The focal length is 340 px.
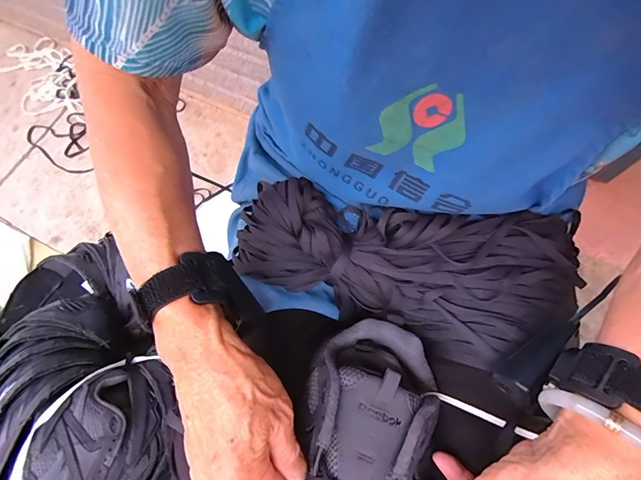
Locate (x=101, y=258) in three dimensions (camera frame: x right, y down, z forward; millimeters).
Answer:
(-424, 36, 656)

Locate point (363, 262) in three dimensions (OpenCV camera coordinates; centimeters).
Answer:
(3.8, 2.0, 30.2)

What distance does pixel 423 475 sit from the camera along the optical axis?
255 millimetres

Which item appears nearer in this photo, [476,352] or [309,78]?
[309,78]

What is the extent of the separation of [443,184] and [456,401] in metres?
0.18

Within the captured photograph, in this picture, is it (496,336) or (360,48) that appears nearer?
(360,48)

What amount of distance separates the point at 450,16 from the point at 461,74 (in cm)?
3.8

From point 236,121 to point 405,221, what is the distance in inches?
30.85

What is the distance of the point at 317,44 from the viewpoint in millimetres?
209

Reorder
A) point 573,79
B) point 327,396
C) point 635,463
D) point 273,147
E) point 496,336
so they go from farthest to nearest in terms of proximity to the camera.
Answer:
point 273,147 > point 496,336 > point 327,396 > point 573,79 > point 635,463

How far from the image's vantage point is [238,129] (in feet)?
3.08

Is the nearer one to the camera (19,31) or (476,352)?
(476,352)

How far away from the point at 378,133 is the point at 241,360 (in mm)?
177

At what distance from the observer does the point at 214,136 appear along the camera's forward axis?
91.1 centimetres

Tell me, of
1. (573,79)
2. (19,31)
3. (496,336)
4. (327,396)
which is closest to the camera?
(573,79)

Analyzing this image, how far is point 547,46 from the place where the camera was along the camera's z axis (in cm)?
18.5

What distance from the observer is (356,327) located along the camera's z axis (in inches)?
12.22

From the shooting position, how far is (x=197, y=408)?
195 millimetres

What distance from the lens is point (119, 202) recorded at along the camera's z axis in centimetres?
21.6

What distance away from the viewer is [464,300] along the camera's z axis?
0.29 metres

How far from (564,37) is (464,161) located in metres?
0.09

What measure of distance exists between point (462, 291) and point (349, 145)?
6.25 inches

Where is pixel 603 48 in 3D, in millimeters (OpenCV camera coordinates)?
(149, -101, 178)
